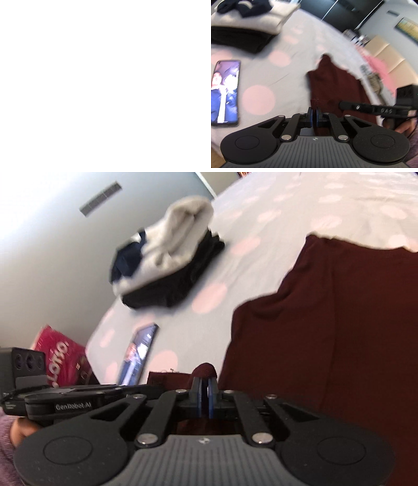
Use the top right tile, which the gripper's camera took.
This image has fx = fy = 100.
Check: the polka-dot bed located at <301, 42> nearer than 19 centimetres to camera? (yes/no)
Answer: no
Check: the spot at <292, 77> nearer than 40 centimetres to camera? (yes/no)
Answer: yes
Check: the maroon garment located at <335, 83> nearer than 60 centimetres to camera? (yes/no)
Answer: yes
